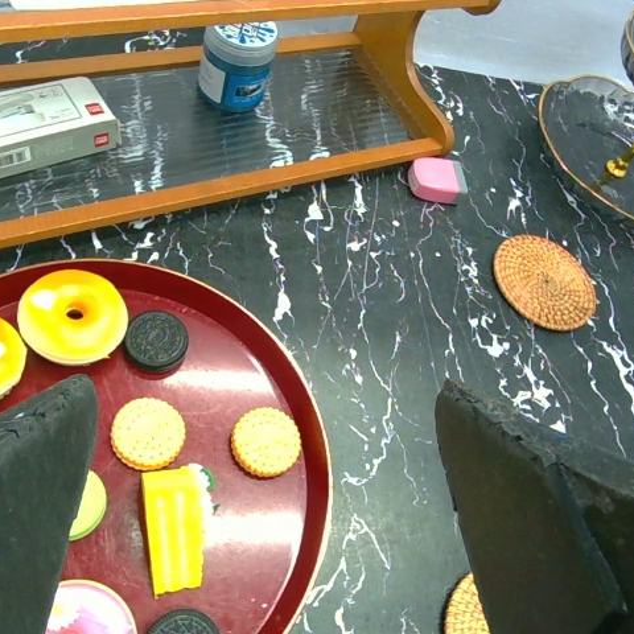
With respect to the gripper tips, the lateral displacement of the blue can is 3 cm left.
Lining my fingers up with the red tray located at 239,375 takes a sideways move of 2 cm left.
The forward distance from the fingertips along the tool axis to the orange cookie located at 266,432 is 11 cm.
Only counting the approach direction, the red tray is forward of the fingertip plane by 16 cm.
